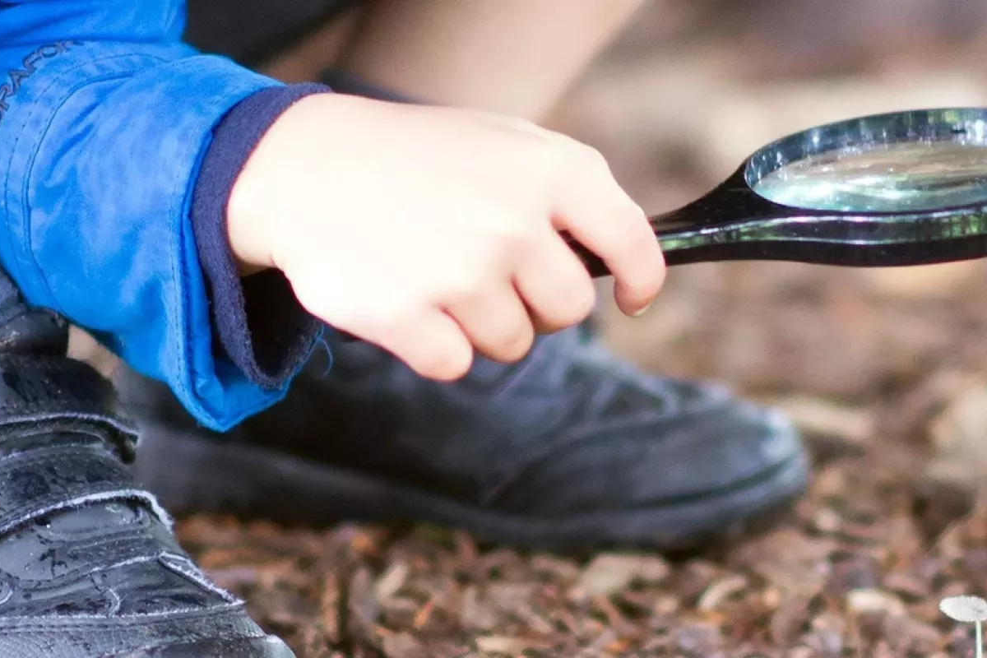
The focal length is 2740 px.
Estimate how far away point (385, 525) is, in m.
0.80
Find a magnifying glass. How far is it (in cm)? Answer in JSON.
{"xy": [899, 191], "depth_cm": 58.4}
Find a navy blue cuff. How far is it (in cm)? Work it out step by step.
Pixel: (262, 294)
Endpoints: (235, 104), (262, 383)
Size in the image = √((262 - 235)² + (383 - 104)²) = 280 px
Physical size ≈ 6.0 cm
Distance = focal length × physical size / size in the image = 2740 × 6.0 / 280 = 58.7 cm
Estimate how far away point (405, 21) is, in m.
0.76
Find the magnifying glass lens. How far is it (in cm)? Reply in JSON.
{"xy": [919, 173], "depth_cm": 59.6}
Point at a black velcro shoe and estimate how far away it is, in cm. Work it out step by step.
Pixel: (487, 448)
Endpoints: (144, 442), (807, 466)
Size in the image = √((807 - 144)² + (466 - 442)²) = 663 px
Physical size ≈ 18.9 cm
Distance = focal length × physical size / size in the image = 2740 × 18.9 / 663 = 78.1 cm
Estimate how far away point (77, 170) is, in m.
0.59
